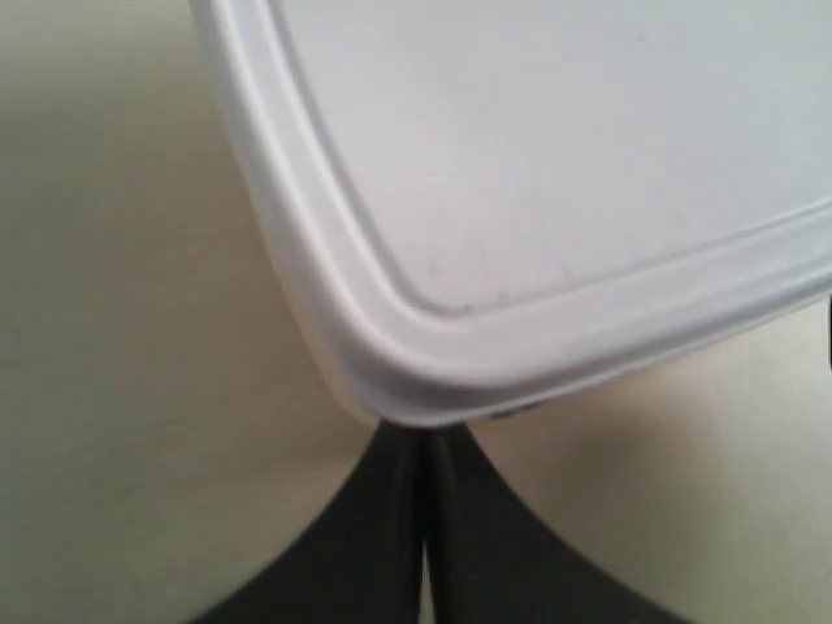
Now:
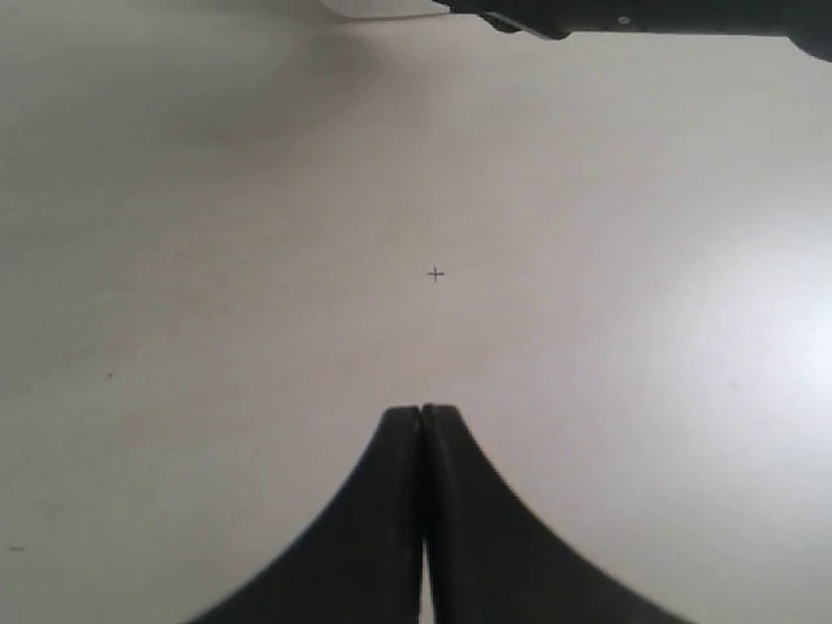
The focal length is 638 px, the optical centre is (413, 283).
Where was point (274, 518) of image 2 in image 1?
out of view
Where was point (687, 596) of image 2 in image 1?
out of view
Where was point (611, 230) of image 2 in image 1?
out of view
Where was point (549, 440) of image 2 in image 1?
out of view
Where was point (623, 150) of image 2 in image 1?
out of view
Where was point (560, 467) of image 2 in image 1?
out of view
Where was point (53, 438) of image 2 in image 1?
out of view
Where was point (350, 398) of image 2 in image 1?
out of view
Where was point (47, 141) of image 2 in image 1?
out of view
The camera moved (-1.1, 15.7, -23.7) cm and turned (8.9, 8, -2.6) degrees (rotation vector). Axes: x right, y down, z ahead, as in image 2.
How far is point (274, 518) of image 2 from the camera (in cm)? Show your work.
In image 1: out of view, so can't triangulate
Depth by eye ≈ 24.5 cm
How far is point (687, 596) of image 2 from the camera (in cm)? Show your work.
In image 1: out of view, so can't triangulate
Depth by eye ≈ 28.1 cm
